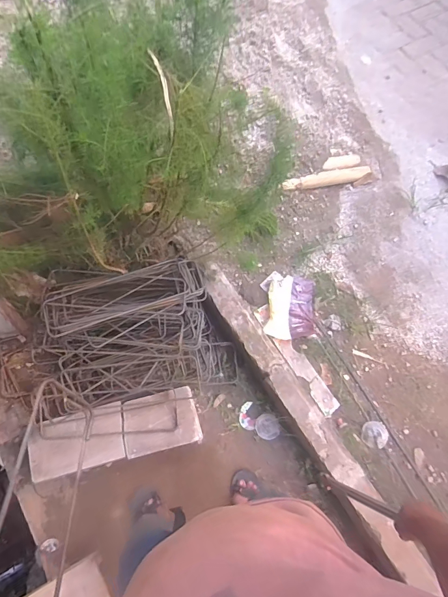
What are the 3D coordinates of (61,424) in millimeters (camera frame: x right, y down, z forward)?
(-588, 455, 1243)

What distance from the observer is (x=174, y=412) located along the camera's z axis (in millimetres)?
1283

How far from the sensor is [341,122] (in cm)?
169.3

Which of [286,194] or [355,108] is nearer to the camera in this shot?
[286,194]

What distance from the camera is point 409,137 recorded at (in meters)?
1.750

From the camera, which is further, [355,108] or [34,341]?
[355,108]

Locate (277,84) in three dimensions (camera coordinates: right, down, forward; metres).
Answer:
(0.210, -0.859, 1.575)

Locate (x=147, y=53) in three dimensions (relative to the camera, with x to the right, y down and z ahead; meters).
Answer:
(-0.150, -0.466, 0.730)

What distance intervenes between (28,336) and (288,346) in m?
1.004

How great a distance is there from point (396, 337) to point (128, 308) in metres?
1.002

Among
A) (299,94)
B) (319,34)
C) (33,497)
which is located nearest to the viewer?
(33,497)

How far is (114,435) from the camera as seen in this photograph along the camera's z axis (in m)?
1.238

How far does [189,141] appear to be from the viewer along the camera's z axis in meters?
0.781

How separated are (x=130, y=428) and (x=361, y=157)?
4.757 ft

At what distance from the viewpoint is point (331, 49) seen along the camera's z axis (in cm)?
186.7

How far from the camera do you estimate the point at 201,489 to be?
1.278 metres

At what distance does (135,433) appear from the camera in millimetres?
1252

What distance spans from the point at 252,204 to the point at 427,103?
843mm

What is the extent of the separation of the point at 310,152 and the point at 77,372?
1247 millimetres

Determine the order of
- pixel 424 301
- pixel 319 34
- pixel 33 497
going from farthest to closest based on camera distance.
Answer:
pixel 319 34, pixel 424 301, pixel 33 497

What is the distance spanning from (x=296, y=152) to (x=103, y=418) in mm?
1259

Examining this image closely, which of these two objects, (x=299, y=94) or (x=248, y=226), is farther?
(x=299, y=94)

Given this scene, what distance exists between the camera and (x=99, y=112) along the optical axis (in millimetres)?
705
